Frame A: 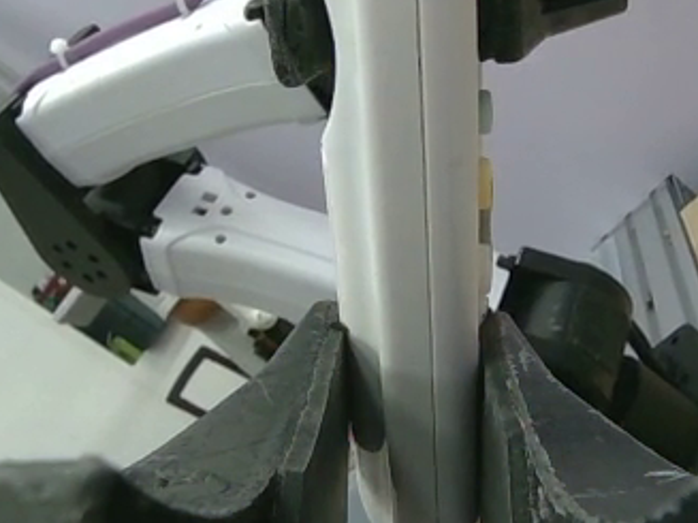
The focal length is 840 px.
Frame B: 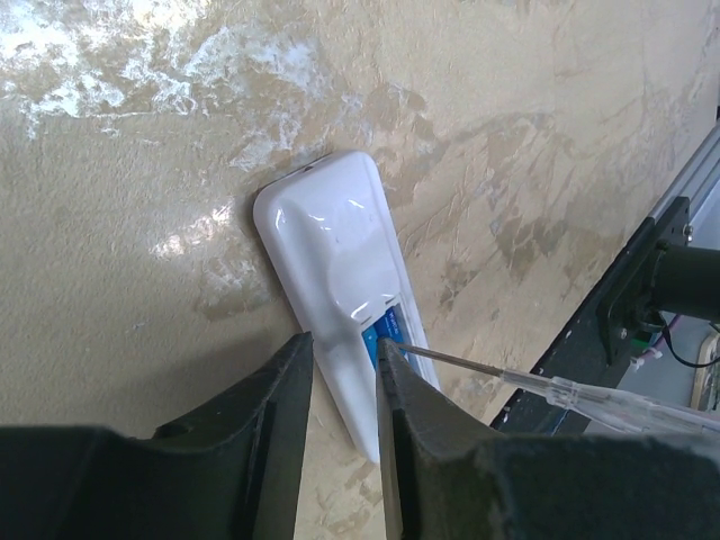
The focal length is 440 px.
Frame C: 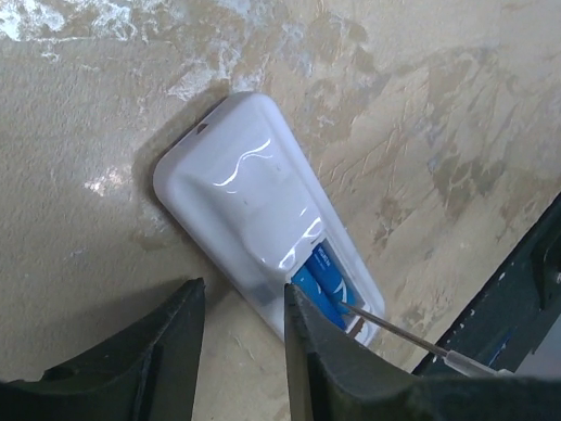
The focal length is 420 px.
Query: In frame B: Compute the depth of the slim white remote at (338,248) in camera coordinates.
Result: Roughly 15 cm
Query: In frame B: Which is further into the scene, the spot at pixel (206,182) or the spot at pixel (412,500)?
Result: The spot at pixel (206,182)
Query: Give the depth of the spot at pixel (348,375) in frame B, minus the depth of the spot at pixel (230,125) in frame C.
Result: 4 cm
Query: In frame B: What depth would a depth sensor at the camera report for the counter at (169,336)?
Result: Roughly 14 cm
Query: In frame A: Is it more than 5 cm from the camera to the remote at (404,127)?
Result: Yes
